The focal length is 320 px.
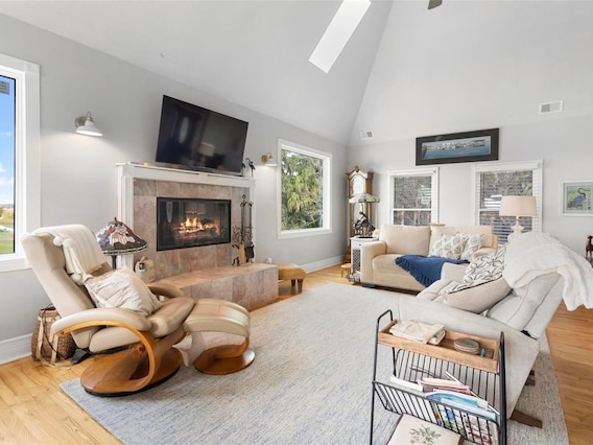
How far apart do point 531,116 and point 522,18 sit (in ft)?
5.08

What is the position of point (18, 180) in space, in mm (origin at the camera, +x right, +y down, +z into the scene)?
(-2281, -347, 2727)

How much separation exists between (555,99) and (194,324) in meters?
6.01

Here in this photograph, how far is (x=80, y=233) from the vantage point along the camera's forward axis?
8.08ft

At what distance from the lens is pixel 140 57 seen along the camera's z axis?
3366 mm

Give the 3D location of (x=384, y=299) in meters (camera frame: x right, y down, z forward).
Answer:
(1.16, 1.00, 4.19)

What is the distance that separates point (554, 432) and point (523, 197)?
12.5 feet

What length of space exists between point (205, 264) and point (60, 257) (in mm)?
2032

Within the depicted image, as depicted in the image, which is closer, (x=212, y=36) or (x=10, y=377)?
(x=10, y=377)

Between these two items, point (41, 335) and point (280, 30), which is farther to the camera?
point (280, 30)

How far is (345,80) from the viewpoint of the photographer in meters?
5.53

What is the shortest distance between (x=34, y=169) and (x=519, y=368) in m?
3.71

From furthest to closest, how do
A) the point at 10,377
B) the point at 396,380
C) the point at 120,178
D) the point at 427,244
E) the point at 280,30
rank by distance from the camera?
the point at 427,244
the point at 280,30
the point at 120,178
the point at 10,377
the point at 396,380

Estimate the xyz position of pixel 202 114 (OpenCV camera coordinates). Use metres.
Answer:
(-1.12, -1.28, 3.87)

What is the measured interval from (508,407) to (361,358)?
3.49 feet

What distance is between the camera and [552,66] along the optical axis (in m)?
4.64

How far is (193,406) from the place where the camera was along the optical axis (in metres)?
1.96

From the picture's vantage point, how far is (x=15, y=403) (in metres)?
2.04

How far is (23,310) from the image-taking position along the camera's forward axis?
2.72 metres

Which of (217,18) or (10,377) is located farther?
(217,18)

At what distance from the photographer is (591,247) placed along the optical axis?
14.6 feet

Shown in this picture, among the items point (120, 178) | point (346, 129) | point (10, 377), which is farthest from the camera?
point (346, 129)

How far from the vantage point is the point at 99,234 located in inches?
109
